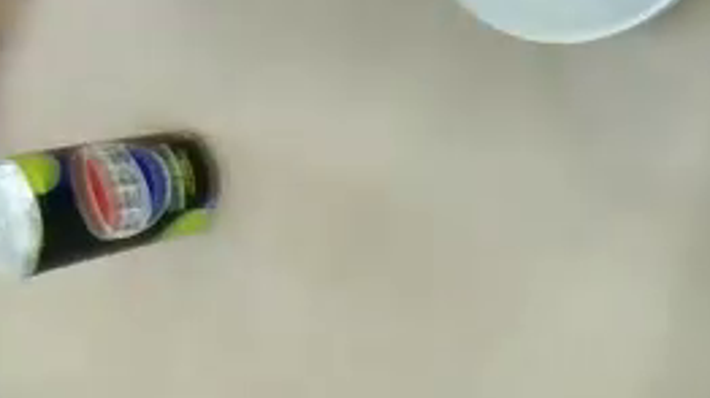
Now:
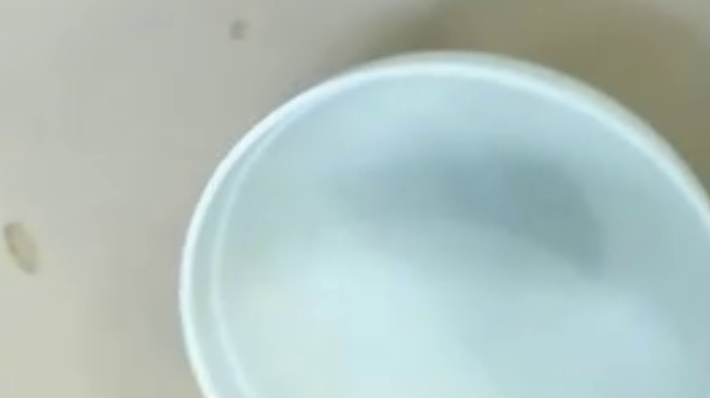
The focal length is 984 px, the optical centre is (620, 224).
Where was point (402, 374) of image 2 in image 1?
out of view
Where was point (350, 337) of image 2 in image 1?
out of view
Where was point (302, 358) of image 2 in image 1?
out of view
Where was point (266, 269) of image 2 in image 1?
out of view
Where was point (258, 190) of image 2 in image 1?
out of view
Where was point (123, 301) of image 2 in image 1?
out of view
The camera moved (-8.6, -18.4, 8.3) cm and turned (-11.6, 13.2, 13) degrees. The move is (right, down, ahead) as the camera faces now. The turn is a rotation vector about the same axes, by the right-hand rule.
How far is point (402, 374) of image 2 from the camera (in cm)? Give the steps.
Same point in image 1: out of view, so can't triangulate
Depth by eye ≈ 24.3 cm
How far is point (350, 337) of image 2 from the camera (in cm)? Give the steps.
Same point in image 1: out of view, so can't triangulate
Depth by eye ≈ 23.5 cm
